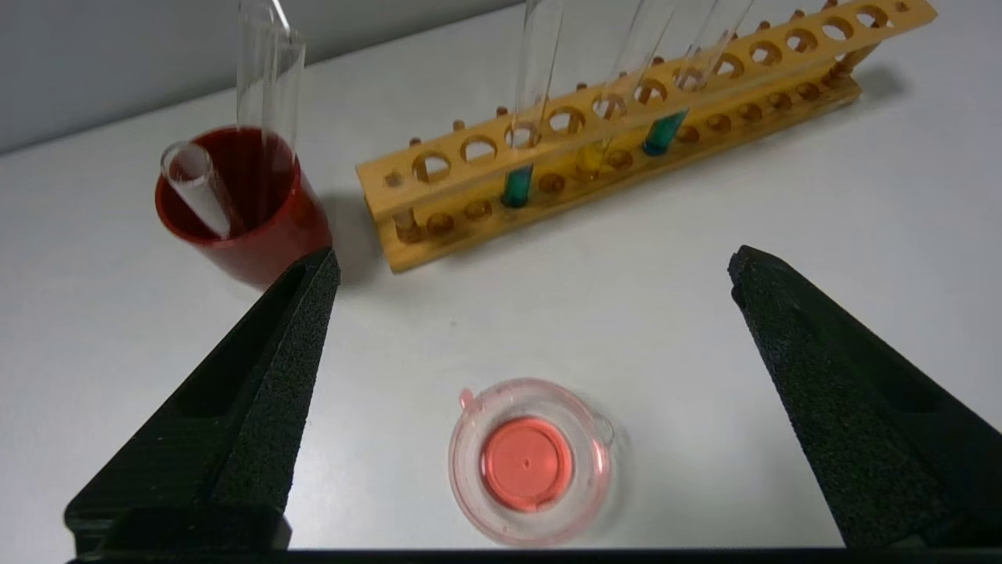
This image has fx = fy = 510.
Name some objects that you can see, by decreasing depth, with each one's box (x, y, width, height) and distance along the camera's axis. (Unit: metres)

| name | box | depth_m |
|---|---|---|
| clear plastic container | [449, 379, 165, 168] | 0.313 |
| glass test tube | [642, 0, 112, 156] | 0.304 |
| wooden test tube rack | [356, 0, 581, 273] | 0.294 |
| red cup | [155, 126, 177, 164] | 0.290 |
| glass test tube | [575, 0, 102, 178] | 0.287 |
| glass test tube | [502, 0, 62, 208] | 0.276 |
| glass test tube | [236, 0, 69, 223] | 0.241 |
| glass test tube | [160, 142, 84, 97] | 0.203 |

